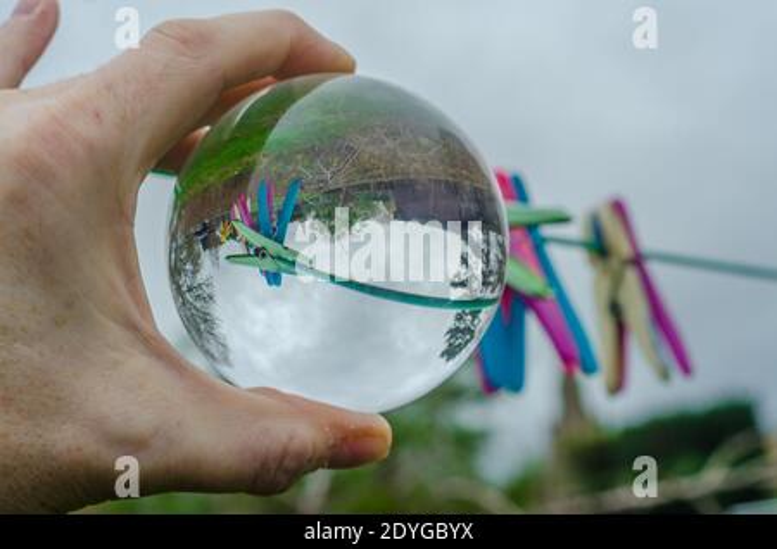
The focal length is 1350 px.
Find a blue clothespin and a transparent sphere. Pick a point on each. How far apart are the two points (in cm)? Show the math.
Blue clothespin: at (558, 289), depth ~ 49.6 cm
Transparent sphere: at (335, 244), depth ~ 27.8 cm
Difference across the image ~ 7.4 cm
Depth difference = 49.6 - 27.8 = 21.8 cm
Straight-line distance = sqrt(difference across the image**2 + depth difference**2) = sqrt(7.4**2 + 21.8**2) = 23.0 cm
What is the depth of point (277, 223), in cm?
28.1
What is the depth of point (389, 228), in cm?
28.0
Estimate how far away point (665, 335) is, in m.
0.567
